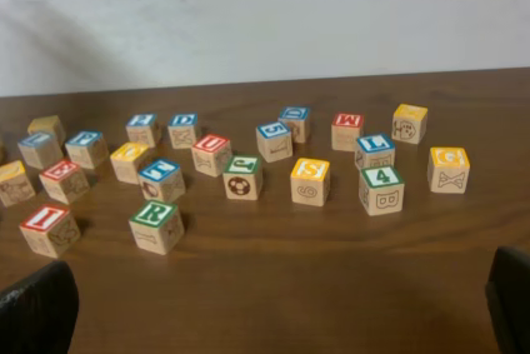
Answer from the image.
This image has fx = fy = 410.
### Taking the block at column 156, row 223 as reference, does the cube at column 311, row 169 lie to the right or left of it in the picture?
right

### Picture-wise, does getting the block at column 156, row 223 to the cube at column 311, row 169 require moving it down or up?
up

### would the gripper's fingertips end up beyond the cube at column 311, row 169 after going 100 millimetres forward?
no

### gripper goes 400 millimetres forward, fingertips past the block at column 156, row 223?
yes

